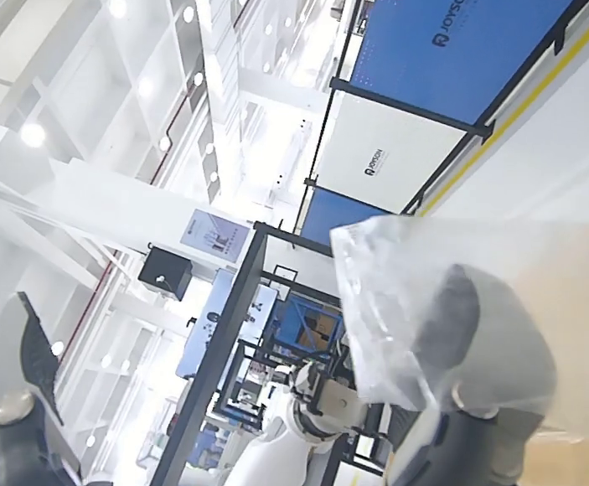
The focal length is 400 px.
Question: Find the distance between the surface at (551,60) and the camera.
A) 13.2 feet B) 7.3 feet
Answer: B

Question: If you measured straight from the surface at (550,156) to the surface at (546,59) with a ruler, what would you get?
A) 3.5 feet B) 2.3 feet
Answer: B

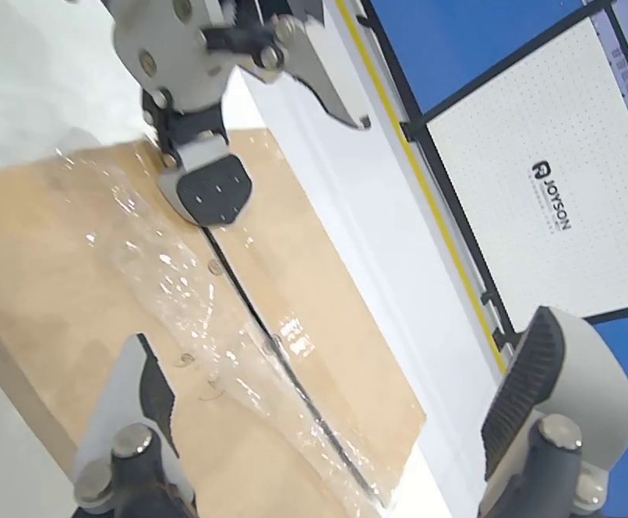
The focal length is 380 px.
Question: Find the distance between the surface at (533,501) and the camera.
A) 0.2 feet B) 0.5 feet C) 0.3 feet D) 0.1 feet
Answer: A

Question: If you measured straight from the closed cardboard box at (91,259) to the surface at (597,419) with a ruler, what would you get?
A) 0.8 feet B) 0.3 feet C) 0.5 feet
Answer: A

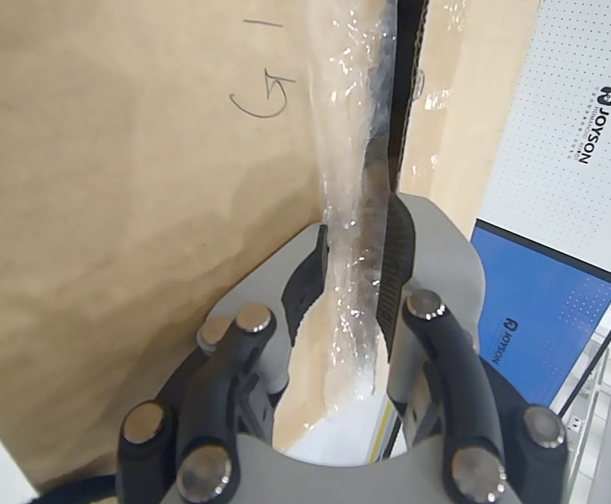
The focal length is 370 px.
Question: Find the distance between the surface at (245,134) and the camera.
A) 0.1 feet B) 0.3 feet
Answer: B

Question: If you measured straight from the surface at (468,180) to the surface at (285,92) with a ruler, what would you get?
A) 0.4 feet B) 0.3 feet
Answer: A

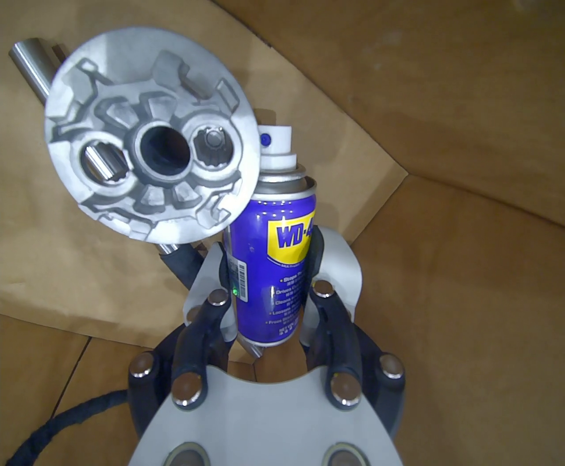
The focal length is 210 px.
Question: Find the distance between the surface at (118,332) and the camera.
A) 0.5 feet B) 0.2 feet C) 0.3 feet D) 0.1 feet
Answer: A

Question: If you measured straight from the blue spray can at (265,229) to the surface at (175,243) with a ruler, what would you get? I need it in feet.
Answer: 0.1 feet

